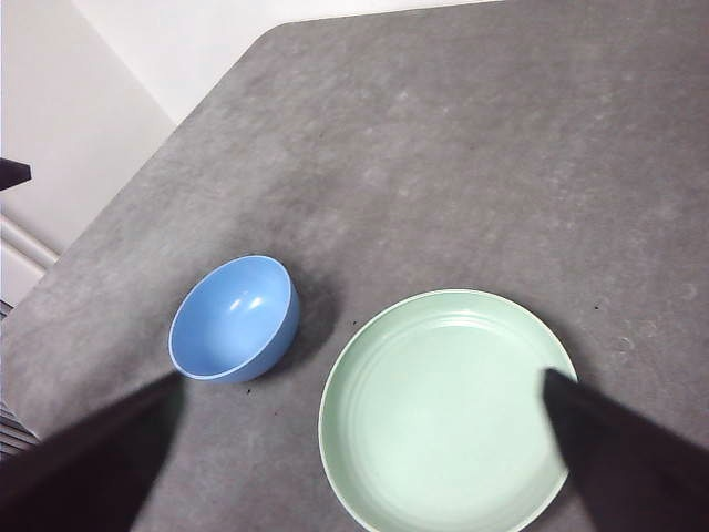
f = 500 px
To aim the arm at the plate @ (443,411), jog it 62 millimetres right and 175 millimetres down.
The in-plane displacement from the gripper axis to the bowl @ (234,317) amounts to 137 millimetres left and 173 millimetres down.
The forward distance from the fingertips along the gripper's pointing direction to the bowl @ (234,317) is 371 millimetres.
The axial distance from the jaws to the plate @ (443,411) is 216 millimetres.
